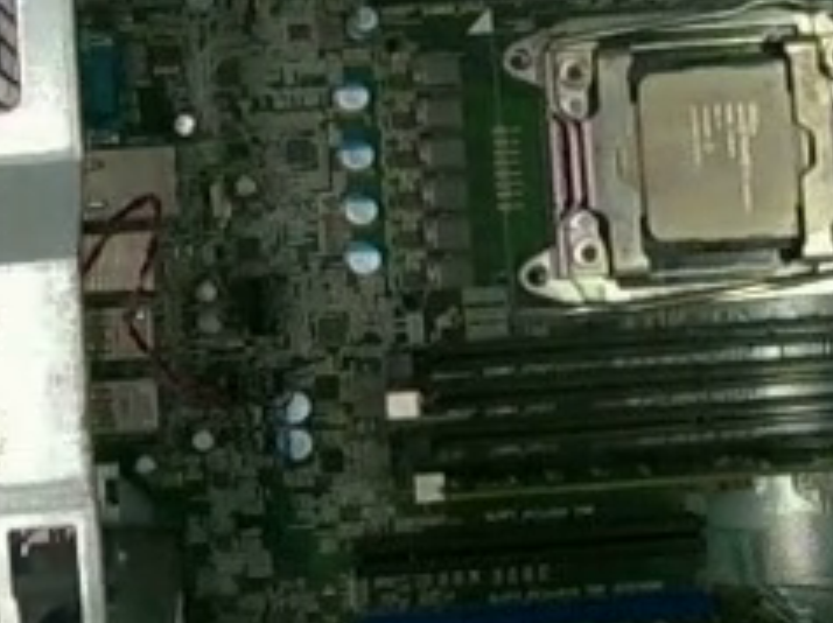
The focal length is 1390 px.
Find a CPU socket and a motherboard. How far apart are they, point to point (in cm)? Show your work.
CPU socket: pixel (705, 148), depth ≈ 35.3 cm
Motherboard: pixel (659, 253), depth ≈ 35.5 cm
Gap across the image ≈ 2.9 cm
Depth gap = 35.5 - 35.3 = 0.2 cm
Distance = sqrt(gap across the image^2 + depth gap^2) = sqrt(2.9^2 + 0.2^2) = 2.9 cm
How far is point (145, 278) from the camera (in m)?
0.332
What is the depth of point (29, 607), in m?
0.204
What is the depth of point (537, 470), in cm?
35.5
